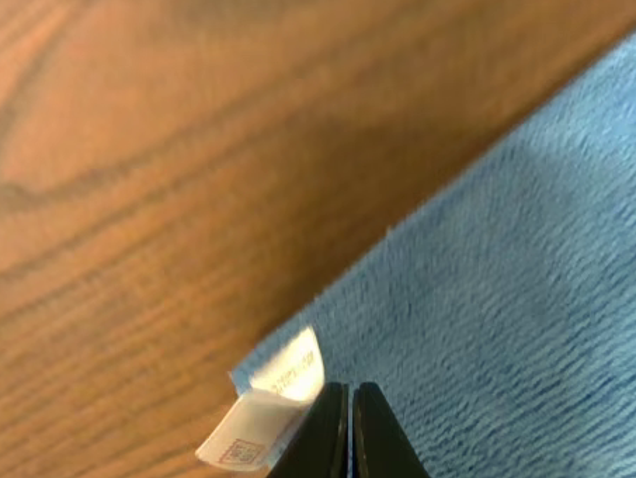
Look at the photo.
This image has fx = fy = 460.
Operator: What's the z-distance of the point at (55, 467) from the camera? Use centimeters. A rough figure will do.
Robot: Depth: 15 cm.
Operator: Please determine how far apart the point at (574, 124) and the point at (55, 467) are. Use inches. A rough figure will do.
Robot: It's about 7 in.
